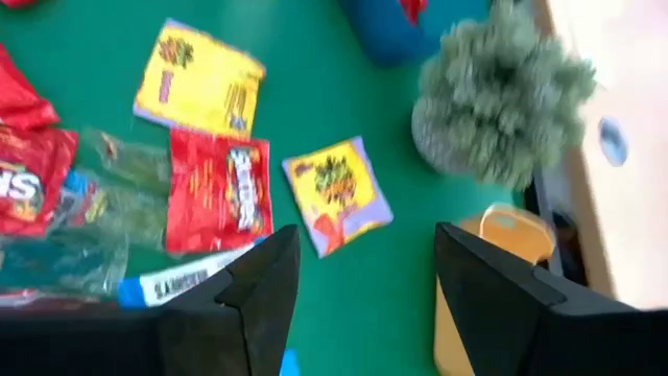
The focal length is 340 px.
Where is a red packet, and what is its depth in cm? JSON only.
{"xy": [232, 198], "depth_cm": 23.4}
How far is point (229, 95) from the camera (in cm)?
25.4
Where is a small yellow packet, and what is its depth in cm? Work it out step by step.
Position in the image: (339, 193)
Endpoints: (319, 149), (356, 237)
Size in the image = √((356 − 319)² + (237 − 149)²) = 95 px
Physical size ≈ 7.9 cm
Distance from the camera = focal length × physical size ÷ size in the image = 340 × 7.9 ÷ 95 = 28.3 cm
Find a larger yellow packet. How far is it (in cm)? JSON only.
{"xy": [199, 84], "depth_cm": 24.7}
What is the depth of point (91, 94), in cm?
21.7
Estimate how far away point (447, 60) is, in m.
0.28
